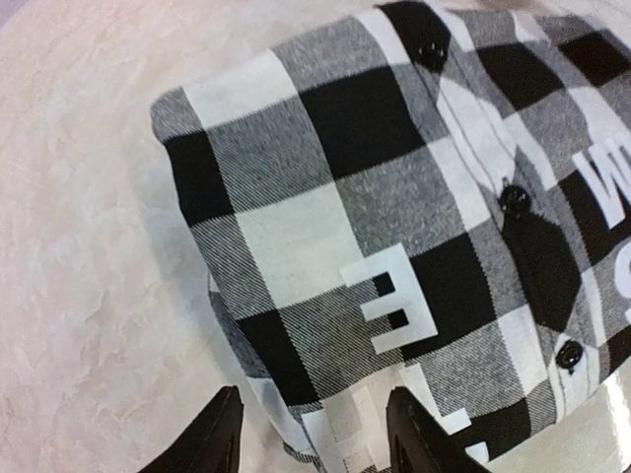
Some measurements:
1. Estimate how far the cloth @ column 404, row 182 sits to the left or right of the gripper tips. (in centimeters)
3.3 cm right, roughly.
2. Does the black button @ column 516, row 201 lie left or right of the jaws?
Going by the photo, right.
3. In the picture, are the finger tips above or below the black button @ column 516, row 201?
The finger tips appear below the black button @ column 516, row 201 in the picture.
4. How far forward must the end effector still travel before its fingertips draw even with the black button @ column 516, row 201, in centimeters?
Around 4.2 cm to go.
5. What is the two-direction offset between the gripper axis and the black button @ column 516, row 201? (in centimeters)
It's 7.5 cm right and 5.1 cm up in the gripper's frame.
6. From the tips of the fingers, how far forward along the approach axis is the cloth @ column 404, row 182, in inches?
About 2.1 in.
